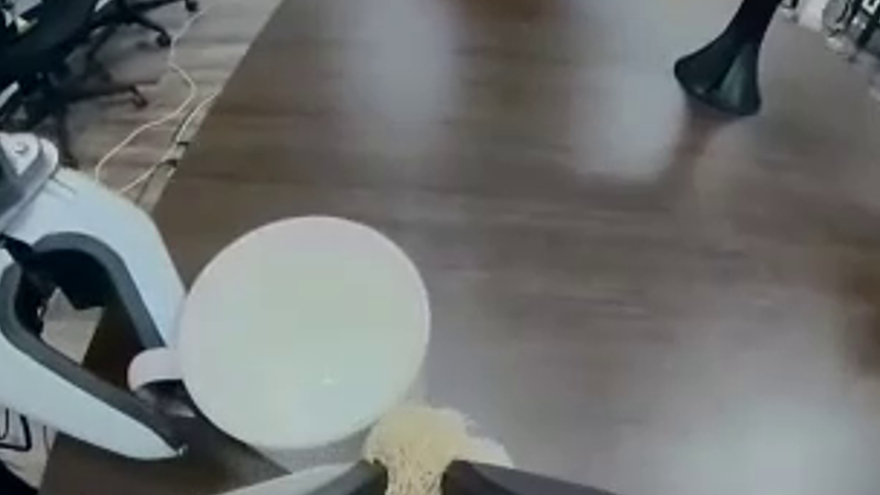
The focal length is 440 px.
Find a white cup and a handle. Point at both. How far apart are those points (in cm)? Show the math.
White cup: at (305, 328), depth ≈ 13.0 cm
Handle: at (157, 363), depth ≈ 13.5 cm
Difference in the image plane ≈ 5.8 cm
Depth difference = 13.5 - 13.0 = 0.5 cm
Distance = √(difference in the image plane² + depth difference²) = √(5.8² + 0.5²) = 5.8 cm
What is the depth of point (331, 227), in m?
0.148
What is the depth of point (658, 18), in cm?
46.4
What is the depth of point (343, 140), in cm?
31.5
